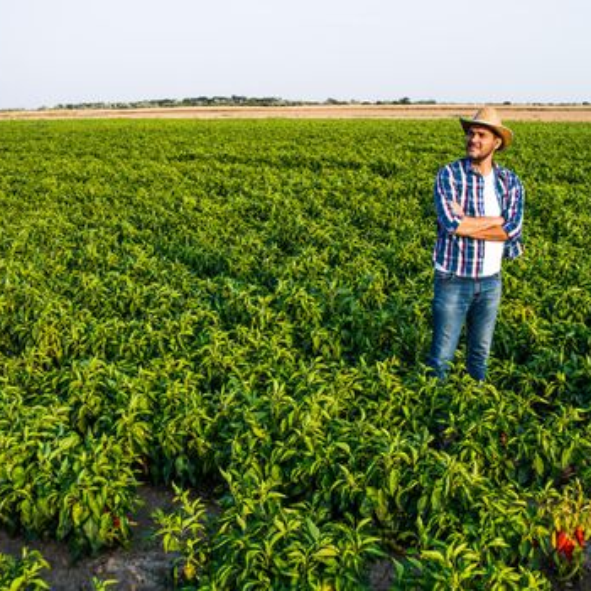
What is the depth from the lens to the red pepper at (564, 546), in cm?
403.1
